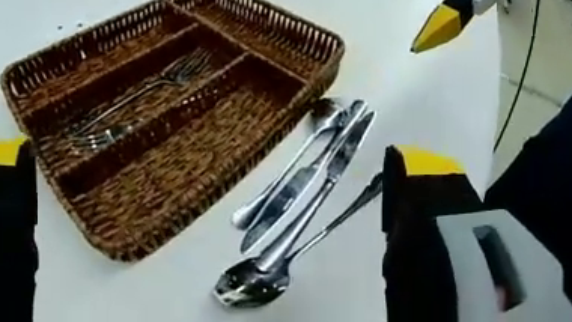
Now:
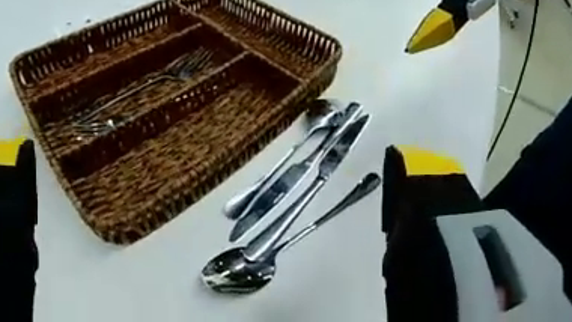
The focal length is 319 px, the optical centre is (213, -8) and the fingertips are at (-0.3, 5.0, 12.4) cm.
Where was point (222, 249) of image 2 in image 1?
[234, 261]
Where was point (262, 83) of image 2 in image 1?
[263, 84]
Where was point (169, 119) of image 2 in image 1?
[170, 127]
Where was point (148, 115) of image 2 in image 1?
[148, 125]
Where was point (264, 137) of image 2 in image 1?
[270, 143]
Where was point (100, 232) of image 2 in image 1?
[105, 251]
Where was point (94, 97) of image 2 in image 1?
[89, 106]
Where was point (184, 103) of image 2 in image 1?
[184, 109]
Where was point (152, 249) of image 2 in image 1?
[161, 265]
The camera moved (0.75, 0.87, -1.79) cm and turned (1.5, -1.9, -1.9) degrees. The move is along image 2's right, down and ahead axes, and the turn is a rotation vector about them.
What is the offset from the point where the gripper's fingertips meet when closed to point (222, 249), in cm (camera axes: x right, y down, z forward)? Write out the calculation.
Same point in image 1: (234, 261)
Lens distortion: too large to triangulate
Depth by eye ≈ 19.5 cm
Right of the camera ≈ 0.7 cm
Down from the camera ≈ 20.7 cm
Offset = (right, down, depth) − fingertips = (0.7, 20.7, 19.5) − (-0.3, 5.0, 12.4) = (1.0, 15.7, 7.1) cm
Is that point where the fingertips would close? no
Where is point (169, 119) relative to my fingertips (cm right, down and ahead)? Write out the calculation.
Same point in image 1: (170, 127)
Lens distortion: too large to triangulate
Depth by eye ≈ 30.9 cm
Right of the camera ≈ -4.6 cm
Down from the camera ≈ 13.2 cm
Offset = (right, down, depth) − fingertips = (-4.6, 13.2, 30.9) − (-0.3, 5.0, 12.4) = (-4.3, 8.2, 18.5) cm
Is that point where the fingertips would close? no
